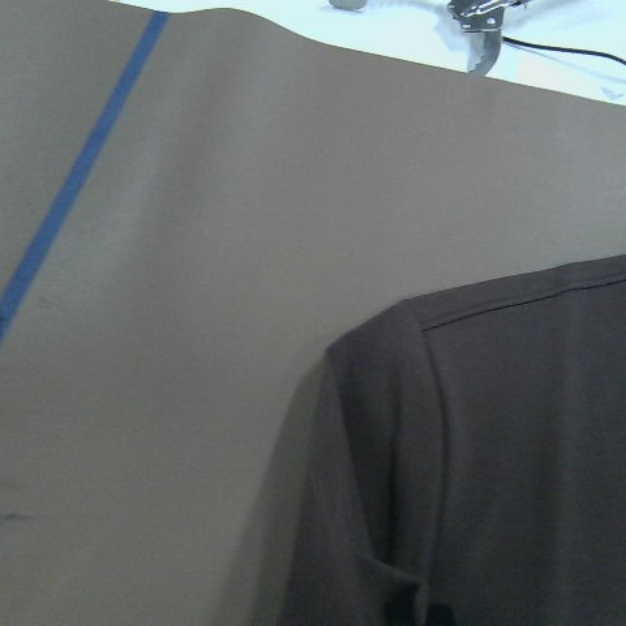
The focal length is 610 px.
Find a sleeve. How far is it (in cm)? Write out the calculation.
Location: (369, 501)
Edges: (308, 462), (438, 476)
Apparent size = √((438 − 308)² + (476 − 462)²) = 131 px
Physical size ≈ 5.5 cm
Distance from the camera = focal length × physical size ÷ apparent size = 610 × 5.5 ÷ 131 = 25.6 cm
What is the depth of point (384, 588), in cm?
23.0
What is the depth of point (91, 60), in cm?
33.8
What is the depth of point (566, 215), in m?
0.318
